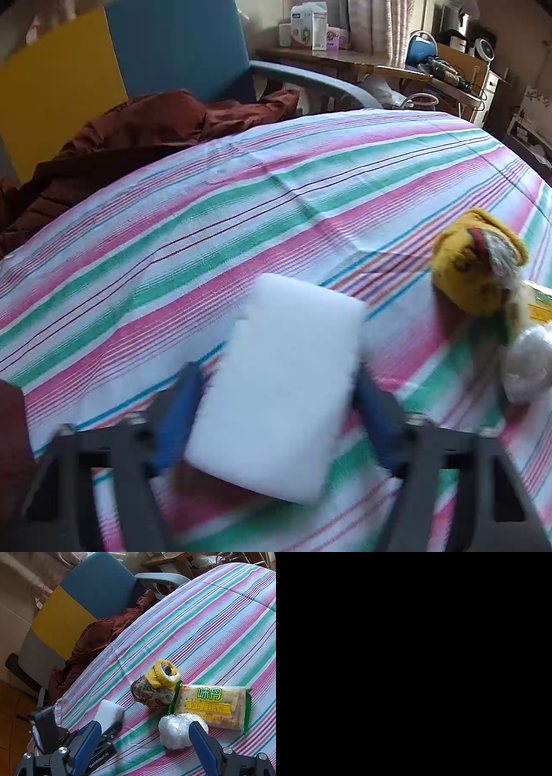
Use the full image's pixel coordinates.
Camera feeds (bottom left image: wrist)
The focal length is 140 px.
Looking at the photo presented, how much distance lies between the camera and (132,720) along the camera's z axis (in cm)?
22.2

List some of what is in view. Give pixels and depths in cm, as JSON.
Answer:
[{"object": "sponge", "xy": [108, 713], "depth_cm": 24.0}, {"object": "cracker pack", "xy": [211, 707], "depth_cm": 13.7}, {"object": "plastic wad", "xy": [176, 734], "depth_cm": 12.9}]

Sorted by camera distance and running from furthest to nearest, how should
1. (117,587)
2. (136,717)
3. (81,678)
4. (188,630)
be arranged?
(117,587)
(81,678)
(188,630)
(136,717)

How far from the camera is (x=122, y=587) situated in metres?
0.778

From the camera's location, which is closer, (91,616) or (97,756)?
(97,756)

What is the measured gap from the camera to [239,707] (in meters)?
0.115

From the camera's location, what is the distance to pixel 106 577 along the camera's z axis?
731mm

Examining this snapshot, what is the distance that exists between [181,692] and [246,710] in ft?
0.298

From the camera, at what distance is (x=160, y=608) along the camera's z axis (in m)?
0.359

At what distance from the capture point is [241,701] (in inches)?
4.58

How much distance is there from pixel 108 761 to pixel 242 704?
0.781 ft

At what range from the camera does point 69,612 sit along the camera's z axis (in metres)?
0.784

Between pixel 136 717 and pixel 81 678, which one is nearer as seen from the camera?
pixel 136 717

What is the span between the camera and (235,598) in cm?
21.8

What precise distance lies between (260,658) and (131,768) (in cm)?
26.1

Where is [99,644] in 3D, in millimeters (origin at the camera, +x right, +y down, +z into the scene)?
(-146, -75, 509)

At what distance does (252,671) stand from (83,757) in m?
0.213

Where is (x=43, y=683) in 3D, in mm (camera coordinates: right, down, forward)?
(-829, 136, 975)
